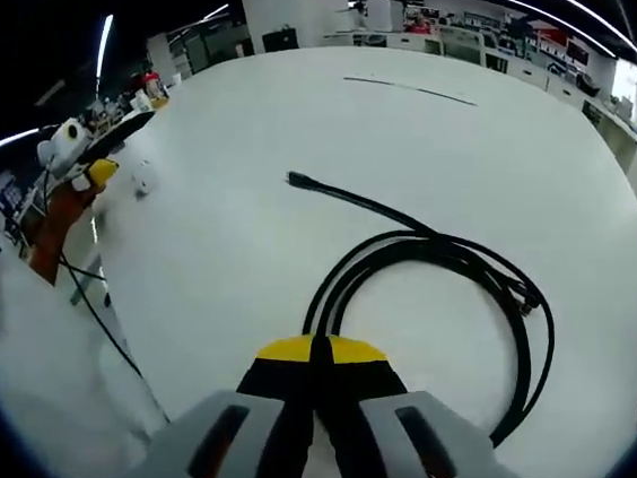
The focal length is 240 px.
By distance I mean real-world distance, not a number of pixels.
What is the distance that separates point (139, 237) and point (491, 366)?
349mm

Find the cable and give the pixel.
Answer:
(443, 259)

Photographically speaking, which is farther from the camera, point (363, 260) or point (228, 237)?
point (228, 237)

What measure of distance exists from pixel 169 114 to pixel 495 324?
0.889 meters

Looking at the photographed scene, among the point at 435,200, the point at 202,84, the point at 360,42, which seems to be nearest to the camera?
the point at 435,200

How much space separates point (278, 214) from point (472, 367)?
19.2 centimetres

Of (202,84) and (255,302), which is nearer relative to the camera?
(255,302)

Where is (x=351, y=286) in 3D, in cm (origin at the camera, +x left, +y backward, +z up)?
(-2.1, -15.1, -3.1)

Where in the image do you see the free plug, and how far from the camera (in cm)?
(295, 179), 23.4 cm

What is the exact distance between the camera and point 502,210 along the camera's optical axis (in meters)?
0.170

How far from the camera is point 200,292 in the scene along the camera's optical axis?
16.9 centimetres

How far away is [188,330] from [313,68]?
71.6cm

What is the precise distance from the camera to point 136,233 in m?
0.229

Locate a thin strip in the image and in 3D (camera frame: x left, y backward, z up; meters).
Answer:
(408,87), at (-0.177, -0.377, 0.298)

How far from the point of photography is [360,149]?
0.252 m

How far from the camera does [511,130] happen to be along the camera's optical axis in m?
0.253

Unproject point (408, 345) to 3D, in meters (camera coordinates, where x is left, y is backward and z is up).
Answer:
(-0.053, -0.125, -0.064)

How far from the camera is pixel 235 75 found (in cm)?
76.6

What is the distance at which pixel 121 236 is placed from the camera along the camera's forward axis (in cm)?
23.2

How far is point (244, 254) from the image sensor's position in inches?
7.30
